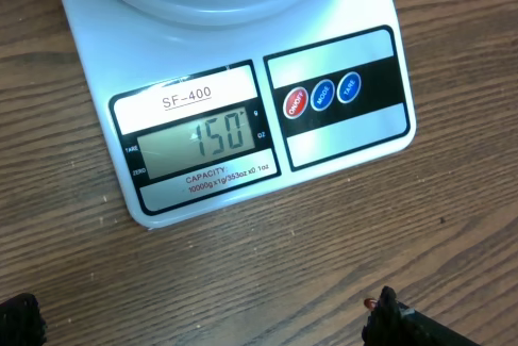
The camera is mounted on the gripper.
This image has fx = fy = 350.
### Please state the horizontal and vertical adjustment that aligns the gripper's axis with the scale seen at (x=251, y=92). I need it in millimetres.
right by 19 / up by 43

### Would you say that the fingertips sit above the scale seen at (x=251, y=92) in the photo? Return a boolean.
false

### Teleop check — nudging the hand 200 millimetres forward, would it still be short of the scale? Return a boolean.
false

